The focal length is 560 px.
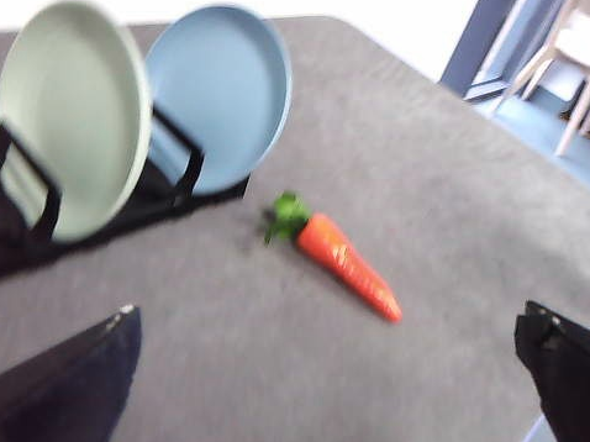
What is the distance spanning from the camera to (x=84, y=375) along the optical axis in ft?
0.35

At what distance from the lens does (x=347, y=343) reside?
0.53 metres

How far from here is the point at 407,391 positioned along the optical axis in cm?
51.0

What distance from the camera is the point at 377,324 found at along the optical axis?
1.845ft

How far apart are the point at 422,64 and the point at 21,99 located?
1.37 metres

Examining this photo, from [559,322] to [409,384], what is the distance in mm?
426

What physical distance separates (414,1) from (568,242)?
0.88m

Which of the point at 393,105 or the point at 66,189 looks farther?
the point at 393,105

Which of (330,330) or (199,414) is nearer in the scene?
(199,414)

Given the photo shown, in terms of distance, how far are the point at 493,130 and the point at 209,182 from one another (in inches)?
24.38

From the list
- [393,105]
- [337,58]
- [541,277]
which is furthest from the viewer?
[337,58]

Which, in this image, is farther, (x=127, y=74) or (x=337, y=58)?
(x=337, y=58)

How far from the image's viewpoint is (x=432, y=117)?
0.96m

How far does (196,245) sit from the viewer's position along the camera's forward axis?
1.885ft

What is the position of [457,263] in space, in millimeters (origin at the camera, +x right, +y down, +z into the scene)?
(198, 52, 675)

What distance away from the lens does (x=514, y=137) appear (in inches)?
39.33

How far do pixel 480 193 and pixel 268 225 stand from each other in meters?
0.36

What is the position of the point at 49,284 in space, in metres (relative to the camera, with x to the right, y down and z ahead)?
(-0.206, 0.054, 0.493)

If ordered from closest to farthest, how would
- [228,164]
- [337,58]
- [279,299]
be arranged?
1. [279,299]
2. [228,164]
3. [337,58]

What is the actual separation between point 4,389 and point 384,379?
45.3 cm

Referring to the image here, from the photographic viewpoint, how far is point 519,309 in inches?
25.33

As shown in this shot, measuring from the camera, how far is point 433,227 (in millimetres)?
717

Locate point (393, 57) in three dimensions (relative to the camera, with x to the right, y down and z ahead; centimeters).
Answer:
(19.7, -32.9, 111.1)
